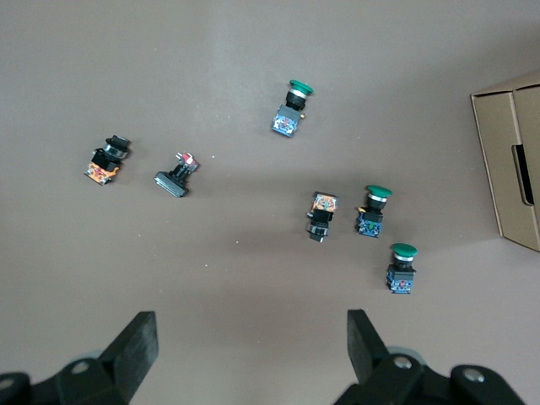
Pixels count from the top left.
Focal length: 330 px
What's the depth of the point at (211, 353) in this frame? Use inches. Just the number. 23.3
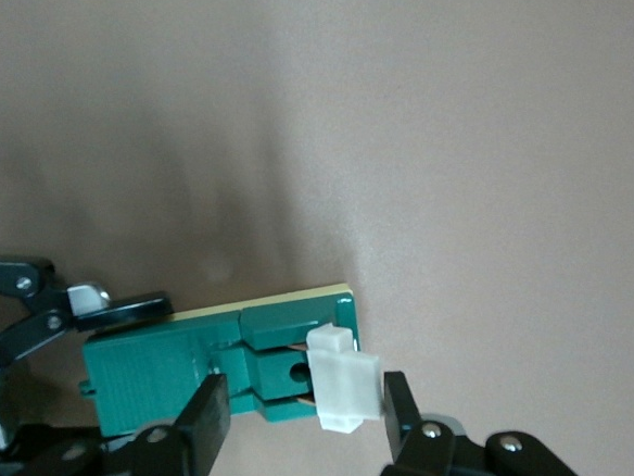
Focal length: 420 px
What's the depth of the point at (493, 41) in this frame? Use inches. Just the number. 8.3
